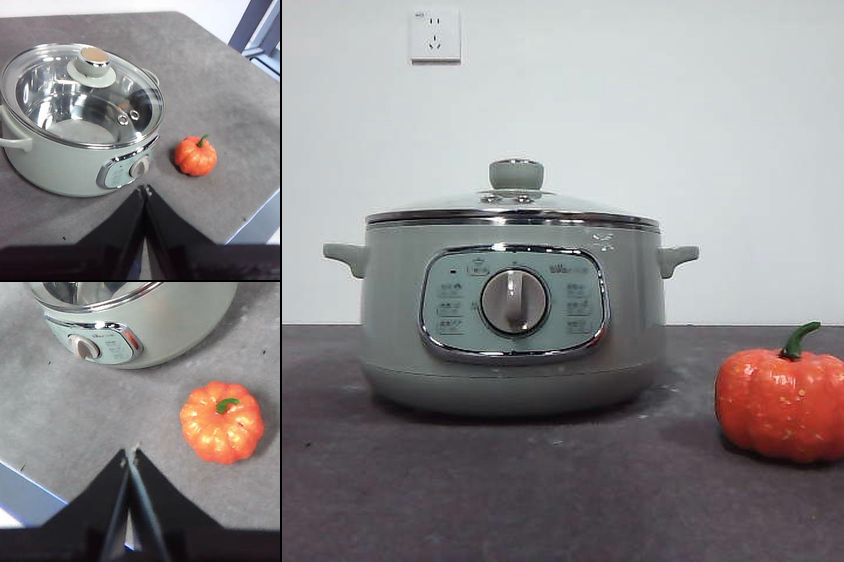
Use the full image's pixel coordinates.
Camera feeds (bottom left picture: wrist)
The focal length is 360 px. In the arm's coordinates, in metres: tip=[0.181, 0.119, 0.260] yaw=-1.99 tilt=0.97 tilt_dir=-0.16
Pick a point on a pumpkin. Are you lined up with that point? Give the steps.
Pumpkin: pixel (222, 422)
Going straight down, the gripper lands at: (220, 552)
Gap right in the picture ≈ 0.023 m
Gap up in the picture ≈ 0.104 m
Picture right, in the arm's axes = (cos(yaw), sin(yaw)) = (cos(-1.99), sin(-1.99)) = (-0.407, -0.913)
Picture up, in the arm's axes = (-sin(yaw), cos(yaw)) = (0.913, -0.407)
Move = gap right × picture right + gap up × picture up = 0.023 × (-0.407, -0.913) + 0.104 × (0.913, -0.407) = (0.086, -0.063) m
Goal = tip + move = (0.181, 0.119) + (0.086, -0.063) = (0.267, 0.056) m
Length of the move = √(0.086² + (-0.063)²) = 0.107 m
Lined up (within 0.02 m)? 0.107 ≥ 0.02, so no
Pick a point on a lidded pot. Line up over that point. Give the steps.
Lidded pot: pixel (140, 318)
Going straight down, the gripper lands at: (220, 552)
Gap right in the picture ≈ -0.038 m
Gap up in the picture ≈ 0.201 m
Picture right, in the arm's axes = (cos(yaw), sin(yaw)) = (cos(-1.99), sin(-1.99)) = (-0.407, -0.913)
Picture up, in the arm's axes = (-sin(yaw), cos(yaw)) = (0.913, -0.407)
Move = gap right × picture right + gap up × picture up = -0.038 × (-0.407, -0.913) + 0.201 × (0.913, -0.407) = (0.199, -0.047) m
Goal = tip + move = (0.181, 0.119) + (0.199, -0.047) = (0.380, 0.072) m
Length of the move = √(0.199² + (-0.047)²) = 0.204 m
Already lined up (within 0.02 m)? 0.204 ≥ 0.02, so no
